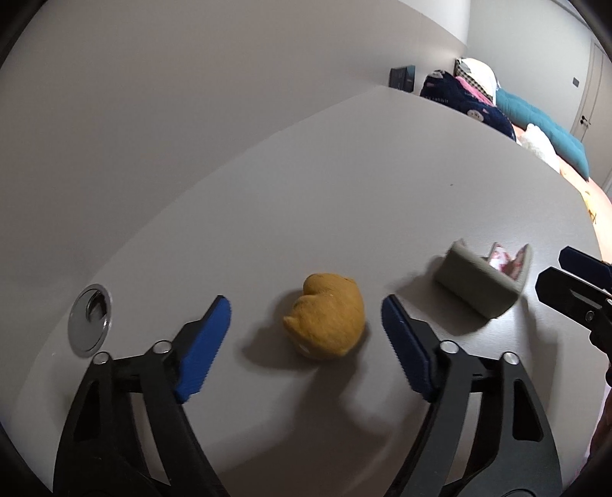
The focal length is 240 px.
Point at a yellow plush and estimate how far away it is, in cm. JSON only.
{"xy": [326, 321], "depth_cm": 9.6}
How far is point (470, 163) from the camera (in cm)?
22.2
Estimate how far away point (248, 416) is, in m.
0.093
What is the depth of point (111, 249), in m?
0.153
